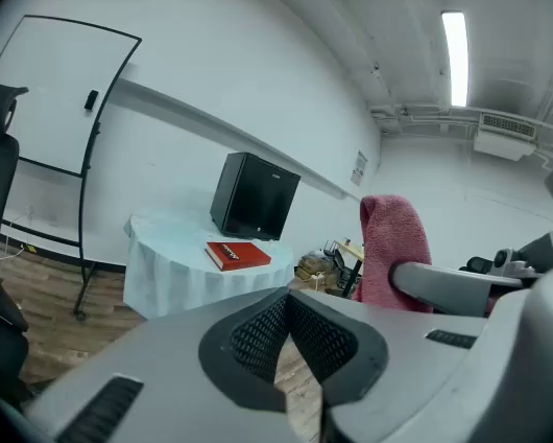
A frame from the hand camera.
Out of point 279,139 and point 334,239, which one is the farther away? Point 334,239
What's the camera depth reading for point 339,218? A rough figure will do. 2.7 metres
Find the distance between point 321,138 and point 302,263. A rough figure will do. 1.8 metres
how far apart point 339,218 and point 279,139
A rough figure will do. 1.8 metres
